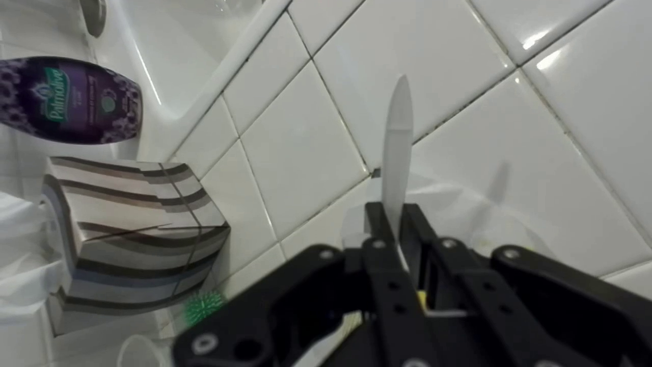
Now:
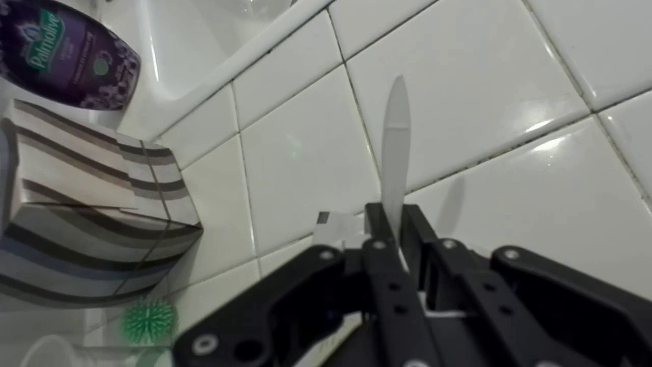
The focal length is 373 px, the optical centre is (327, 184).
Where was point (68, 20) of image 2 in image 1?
[69, 71]
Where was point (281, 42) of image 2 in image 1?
[255, 48]
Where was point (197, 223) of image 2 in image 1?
[224, 223]
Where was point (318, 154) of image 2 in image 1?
[307, 145]
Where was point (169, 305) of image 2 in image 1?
[219, 294]
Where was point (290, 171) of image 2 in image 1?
[288, 163]
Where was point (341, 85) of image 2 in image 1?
[313, 79]
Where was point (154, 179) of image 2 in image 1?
[178, 194]
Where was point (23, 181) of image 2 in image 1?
[78, 224]
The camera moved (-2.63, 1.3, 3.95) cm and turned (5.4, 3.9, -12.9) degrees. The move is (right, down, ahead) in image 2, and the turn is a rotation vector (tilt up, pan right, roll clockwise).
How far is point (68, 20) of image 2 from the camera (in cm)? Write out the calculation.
Match in image 1: (69, 71)
Lens distortion: small
Without the rotation = (69, 71) rotated by (-5.4, -3.9, 12.9) degrees = (68, 46)
Parallax in y = 46 - 20 = 26 px
Pixels from centre = 46 - 184 = -138 px
Depth = (focal length × move down - pixels from centre × move ahead) / parallax = (373 × 1.3 - (-138) × 3.95) / 26 = (484.9 - (-545.1)) / 26 = 1030 / 26 = 39.6 cm
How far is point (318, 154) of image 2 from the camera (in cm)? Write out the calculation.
Match in image 1: (307, 145)
Lens distortion: small
Without the rotation = (307, 145) rotated by (-5.4, -3.9, 12.9) degrees = (287, 174)
Parallax in x = 287 - 318 = -31 px
Pixels from centre = 287 - 327 = -40 px
Depth = (focal length × move right - pixels from centre × move ahead) / parallax = (373 × (-2.63) - (-40) × 3.95) / (-31) = (-980.99 - (-158)) / (-31) = -822.99 / (-31) = 26.5 cm
